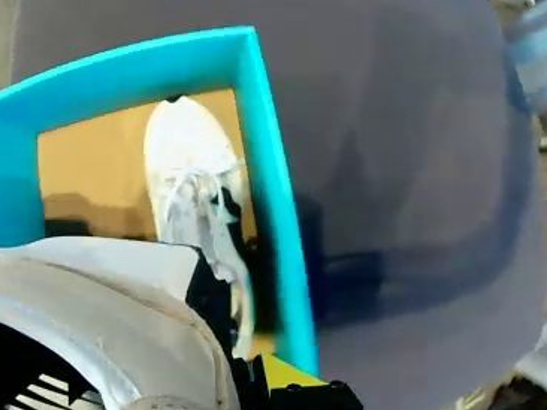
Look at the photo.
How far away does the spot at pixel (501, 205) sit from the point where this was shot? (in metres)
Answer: 0.482 m.
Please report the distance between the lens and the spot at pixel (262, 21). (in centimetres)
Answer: 40.5 cm.
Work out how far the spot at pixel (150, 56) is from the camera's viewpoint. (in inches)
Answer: 10.0 in.
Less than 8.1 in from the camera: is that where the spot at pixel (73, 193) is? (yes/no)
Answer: No.
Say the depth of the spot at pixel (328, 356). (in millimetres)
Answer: 409 mm.
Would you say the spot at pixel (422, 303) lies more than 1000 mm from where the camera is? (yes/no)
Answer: No.
